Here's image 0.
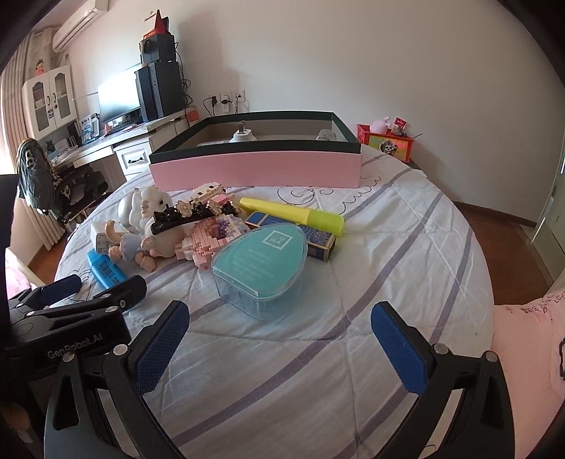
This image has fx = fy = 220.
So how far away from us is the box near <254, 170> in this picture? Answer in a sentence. From the lens, the box near <254, 170> is about 254 millimetres away.
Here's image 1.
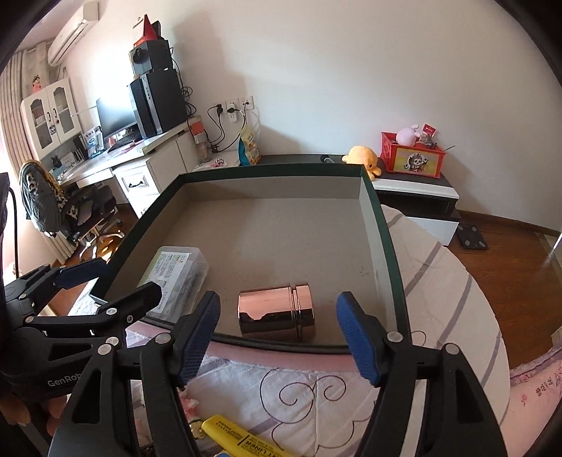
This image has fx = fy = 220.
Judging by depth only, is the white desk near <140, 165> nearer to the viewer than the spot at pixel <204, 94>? yes
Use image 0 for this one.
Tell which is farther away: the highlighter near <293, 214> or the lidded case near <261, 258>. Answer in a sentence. Of the highlighter near <293, 214> and the lidded case near <261, 258>, the more remote from the camera is the highlighter.
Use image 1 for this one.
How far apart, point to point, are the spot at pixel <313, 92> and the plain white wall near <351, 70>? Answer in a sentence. The real-world distance between the spot at pixel <313, 92> and the plain white wall near <351, 70> is approximately 254 millimetres.
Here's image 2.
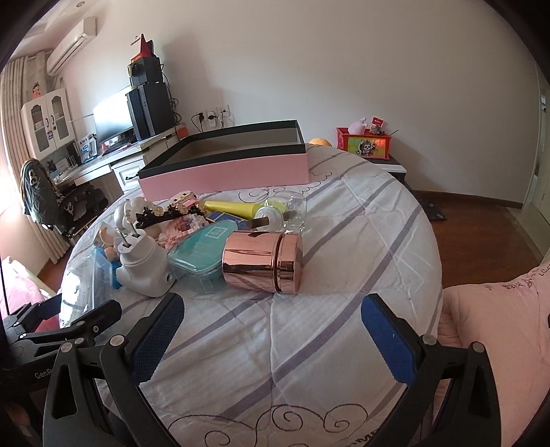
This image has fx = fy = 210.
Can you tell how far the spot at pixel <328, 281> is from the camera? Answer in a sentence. From the viewpoint of this photo, the spot at pixel <328, 281> is 159 millimetres away.
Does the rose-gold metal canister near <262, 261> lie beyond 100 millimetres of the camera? yes
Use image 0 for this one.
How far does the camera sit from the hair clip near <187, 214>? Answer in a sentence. From the lens, the hair clip near <187, 214> is about 162 millimetres away.
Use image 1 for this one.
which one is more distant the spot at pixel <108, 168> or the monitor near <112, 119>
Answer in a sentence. Between the spot at pixel <108, 168> and the monitor near <112, 119>, the one lying at greater depth is the monitor near <112, 119>.
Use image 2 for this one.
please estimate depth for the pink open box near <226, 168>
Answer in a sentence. The distance from the camera to the pink open box near <226, 168> is 290 millimetres.
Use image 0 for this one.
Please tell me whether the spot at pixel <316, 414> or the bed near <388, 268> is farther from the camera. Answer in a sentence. Given the spot at pixel <316, 414> and the bed near <388, 268>, the farther one from the lens is the bed near <388, 268>.
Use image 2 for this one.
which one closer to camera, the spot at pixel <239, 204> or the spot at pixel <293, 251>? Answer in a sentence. Weighing the spot at pixel <239, 204> against the spot at pixel <293, 251> for camera distance, the nearer is the spot at pixel <293, 251>.
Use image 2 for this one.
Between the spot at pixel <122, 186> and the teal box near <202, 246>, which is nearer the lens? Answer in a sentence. The nearer to the camera, of the teal box near <202, 246> and the spot at pixel <122, 186>, is the teal box near <202, 246>.
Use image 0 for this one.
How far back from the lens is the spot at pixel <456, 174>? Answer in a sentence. Seen from the camera, the spot at pixel <456, 174> lies at a depth of 1257 millimetres.
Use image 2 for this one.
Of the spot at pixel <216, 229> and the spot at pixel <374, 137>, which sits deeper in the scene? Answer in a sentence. In terms of distance to the camera, between the spot at pixel <216, 229> and the spot at pixel <374, 137> the larger belongs to the spot at pixel <374, 137>.
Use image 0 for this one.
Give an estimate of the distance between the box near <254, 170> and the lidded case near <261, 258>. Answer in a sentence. The distance separating the box near <254, 170> and the lidded case near <261, 258> is roughly 153 millimetres.
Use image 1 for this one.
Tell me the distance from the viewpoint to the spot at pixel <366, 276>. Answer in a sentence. The estimated depth of the spot at pixel <366, 276> from the camera is 201 millimetres.
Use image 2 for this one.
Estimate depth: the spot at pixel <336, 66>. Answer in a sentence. The distance from the camera to the spot at pixel <336, 66> is 1006 millimetres.
